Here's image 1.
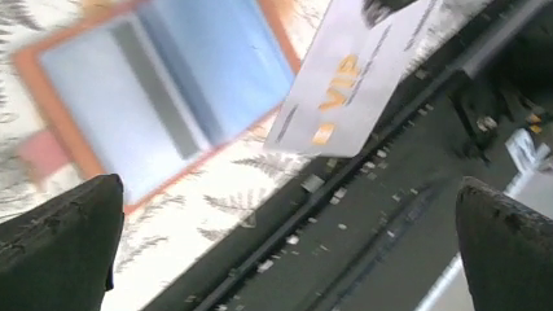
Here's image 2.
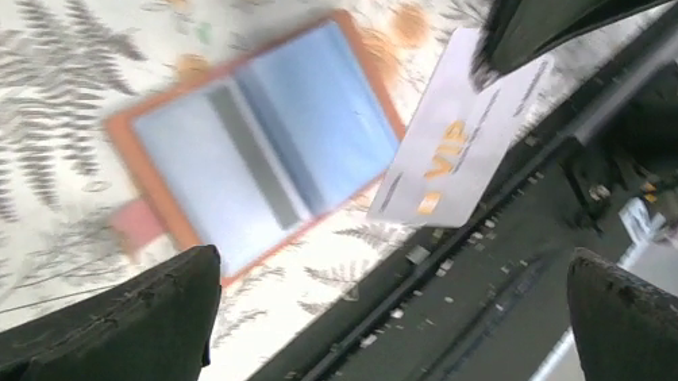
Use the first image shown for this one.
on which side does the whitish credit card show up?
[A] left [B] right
[B] right
